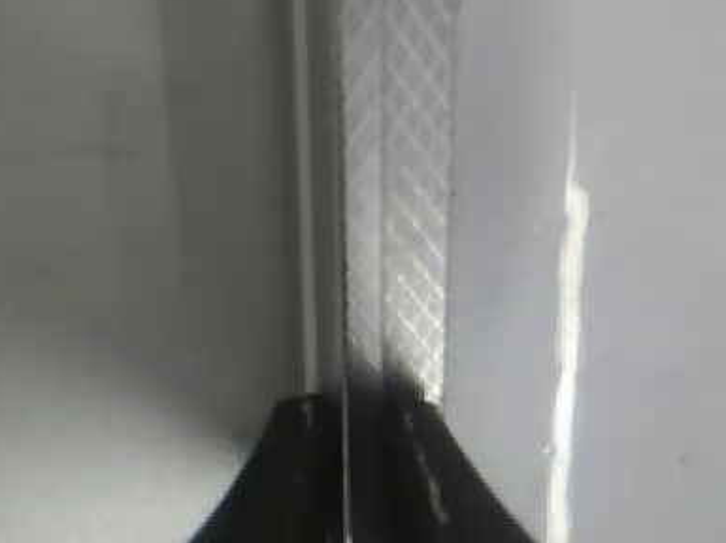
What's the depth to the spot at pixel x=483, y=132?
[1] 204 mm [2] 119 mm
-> 2
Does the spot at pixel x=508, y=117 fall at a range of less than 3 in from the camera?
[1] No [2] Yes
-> 1
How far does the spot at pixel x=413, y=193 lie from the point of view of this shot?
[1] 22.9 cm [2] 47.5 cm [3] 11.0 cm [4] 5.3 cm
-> 3
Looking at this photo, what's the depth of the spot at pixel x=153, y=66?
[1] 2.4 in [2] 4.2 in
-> 2
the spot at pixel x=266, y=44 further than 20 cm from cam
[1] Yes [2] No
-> 2
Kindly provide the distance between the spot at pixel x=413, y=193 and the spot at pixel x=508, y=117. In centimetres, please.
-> 1.8 cm
